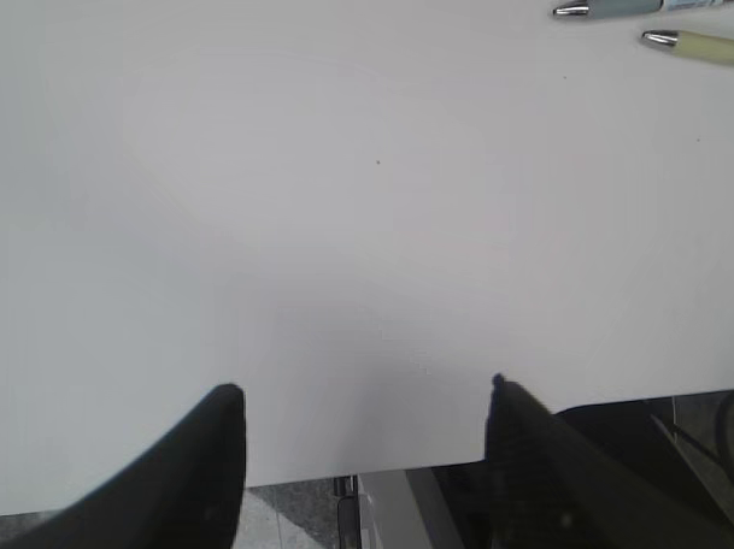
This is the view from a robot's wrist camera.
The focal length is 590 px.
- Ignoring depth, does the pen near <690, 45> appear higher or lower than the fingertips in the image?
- Higher
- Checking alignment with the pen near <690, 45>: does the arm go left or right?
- Right
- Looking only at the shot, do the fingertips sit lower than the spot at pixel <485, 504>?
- No
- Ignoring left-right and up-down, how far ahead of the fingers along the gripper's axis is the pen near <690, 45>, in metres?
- 0.235 m
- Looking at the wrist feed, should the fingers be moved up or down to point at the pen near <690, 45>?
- Up
